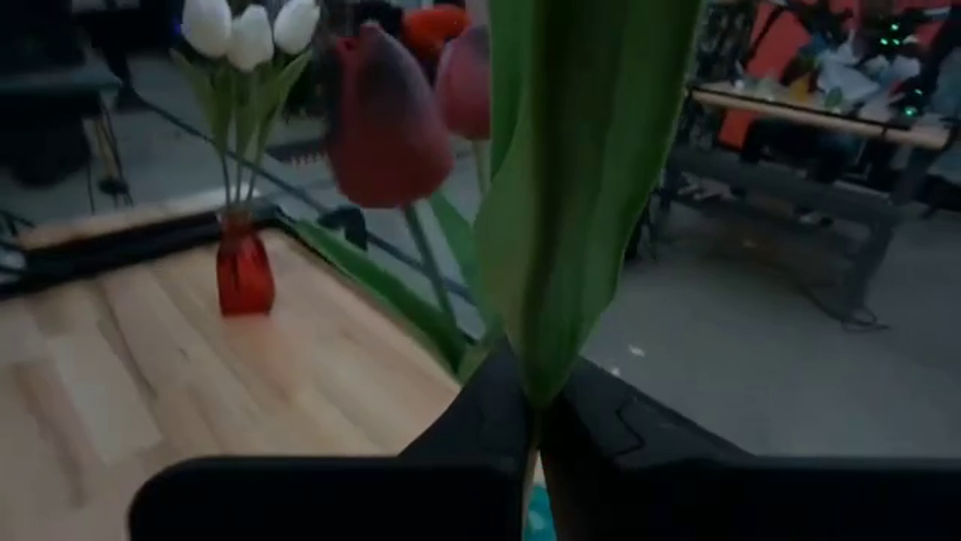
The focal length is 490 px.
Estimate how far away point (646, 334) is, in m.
2.011
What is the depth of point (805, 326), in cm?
215.7
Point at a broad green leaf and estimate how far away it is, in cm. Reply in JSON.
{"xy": [592, 59], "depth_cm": 5.9}
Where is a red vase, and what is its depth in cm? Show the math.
Location: (245, 275)
Edge pixels: (241, 214), (247, 313)
Apparent span = √((247 - 241)² + (313 - 214)²) = 99 px
True span ≈ 10.9 cm
Depth = focal length · true span / apparent span = 490 · 10.9 / 99 = 53.9 cm
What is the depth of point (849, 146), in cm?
235.8
